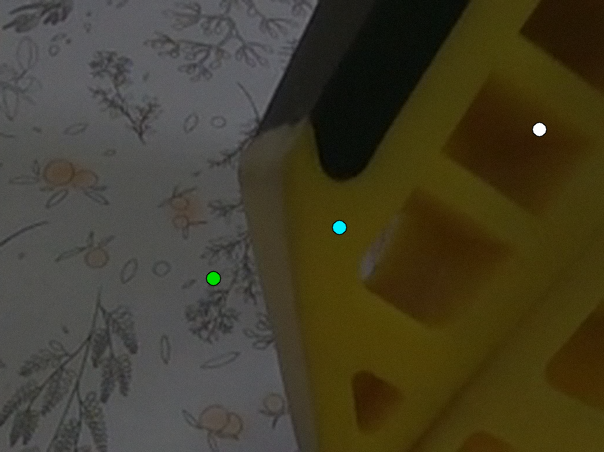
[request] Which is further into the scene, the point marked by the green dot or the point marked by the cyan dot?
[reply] The point marked by the green dot
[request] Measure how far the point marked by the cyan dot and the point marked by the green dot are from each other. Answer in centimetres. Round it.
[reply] 25 cm
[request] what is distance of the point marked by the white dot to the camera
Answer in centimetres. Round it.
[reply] 8 cm
